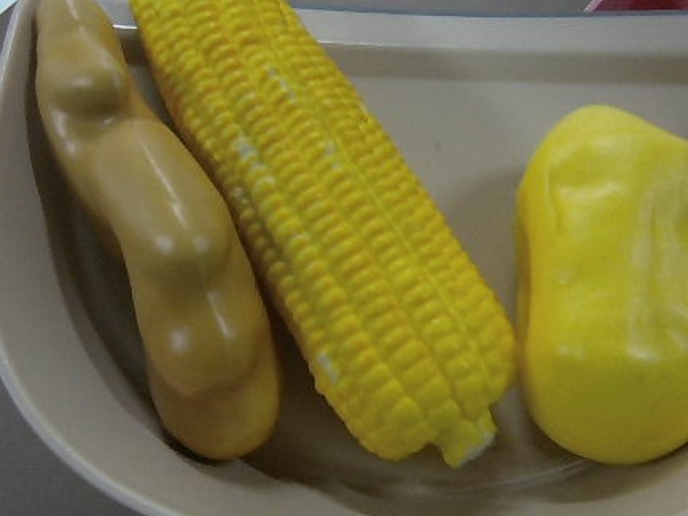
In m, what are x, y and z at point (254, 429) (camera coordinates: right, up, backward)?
(-0.020, -0.039, -0.169)

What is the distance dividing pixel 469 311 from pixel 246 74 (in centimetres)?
7.6

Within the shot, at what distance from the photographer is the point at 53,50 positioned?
173 mm

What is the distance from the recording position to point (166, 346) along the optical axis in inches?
6.23

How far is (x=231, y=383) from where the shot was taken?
0.16 m

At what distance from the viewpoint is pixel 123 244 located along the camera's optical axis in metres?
0.16

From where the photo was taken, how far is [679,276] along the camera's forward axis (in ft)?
0.54

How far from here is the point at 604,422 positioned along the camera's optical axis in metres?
0.17

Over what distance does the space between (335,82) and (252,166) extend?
32 millimetres

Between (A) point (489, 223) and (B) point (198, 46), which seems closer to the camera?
(B) point (198, 46)

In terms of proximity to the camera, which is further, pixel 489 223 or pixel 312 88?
pixel 489 223

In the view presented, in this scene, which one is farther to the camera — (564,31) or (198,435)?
(564,31)

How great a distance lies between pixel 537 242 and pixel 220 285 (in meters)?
0.08

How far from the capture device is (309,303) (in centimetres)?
16.6

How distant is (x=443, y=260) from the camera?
0.17 meters

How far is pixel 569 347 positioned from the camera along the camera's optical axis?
165 millimetres

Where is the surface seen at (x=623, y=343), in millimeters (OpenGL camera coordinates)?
(62, -19, -161)

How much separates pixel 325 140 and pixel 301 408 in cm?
6.5

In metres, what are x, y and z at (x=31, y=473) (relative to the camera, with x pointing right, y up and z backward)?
(-0.172, -0.119, -0.420)

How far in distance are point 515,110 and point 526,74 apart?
0.01m

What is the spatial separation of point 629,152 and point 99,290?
133 millimetres
